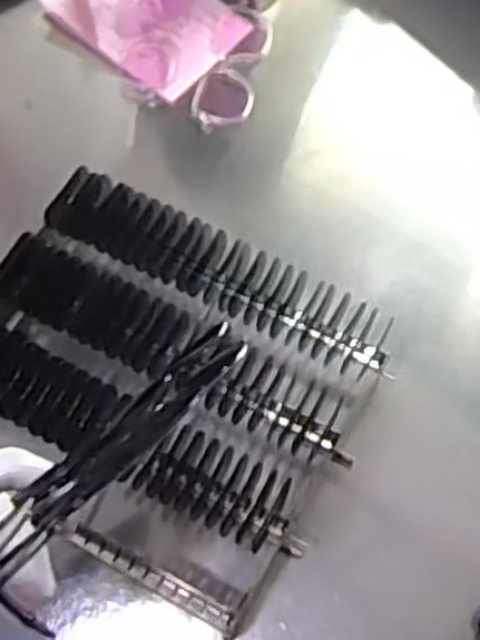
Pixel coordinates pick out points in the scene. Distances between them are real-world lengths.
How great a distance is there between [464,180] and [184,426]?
0.38 meters

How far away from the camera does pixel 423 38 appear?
973 mm

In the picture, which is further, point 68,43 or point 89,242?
point 68,43

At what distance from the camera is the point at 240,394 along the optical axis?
648mm

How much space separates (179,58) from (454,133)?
0.29 metres

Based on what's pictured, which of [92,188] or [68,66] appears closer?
[92,188]

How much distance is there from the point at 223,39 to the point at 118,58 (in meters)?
0.11

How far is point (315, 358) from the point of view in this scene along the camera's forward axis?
66.0cm

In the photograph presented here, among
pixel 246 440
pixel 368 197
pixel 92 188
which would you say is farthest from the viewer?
pixel 368 197

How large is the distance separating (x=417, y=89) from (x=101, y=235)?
0.43 meters

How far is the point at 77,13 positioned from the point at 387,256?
39.3 centimetres

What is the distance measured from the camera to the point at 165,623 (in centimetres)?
110.4

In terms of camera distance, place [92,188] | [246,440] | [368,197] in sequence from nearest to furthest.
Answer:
1. [246,440]
2. [92,188]
3. [368,197]

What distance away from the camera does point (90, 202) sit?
0.71 m

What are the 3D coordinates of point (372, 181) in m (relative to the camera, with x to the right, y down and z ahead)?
(0.128, -0.133, 0.821)

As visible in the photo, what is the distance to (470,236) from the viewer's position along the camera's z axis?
801mm

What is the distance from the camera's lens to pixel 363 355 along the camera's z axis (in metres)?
0.66

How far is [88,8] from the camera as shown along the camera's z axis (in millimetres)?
857

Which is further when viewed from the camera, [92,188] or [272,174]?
[272,174]

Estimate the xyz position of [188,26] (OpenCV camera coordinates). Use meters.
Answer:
(-0.050, -0.295, 0.872)

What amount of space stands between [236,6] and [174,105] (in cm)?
12.3

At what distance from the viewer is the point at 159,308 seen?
68.4 centimetres

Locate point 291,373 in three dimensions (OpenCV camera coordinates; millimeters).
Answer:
(40, 41, 657)
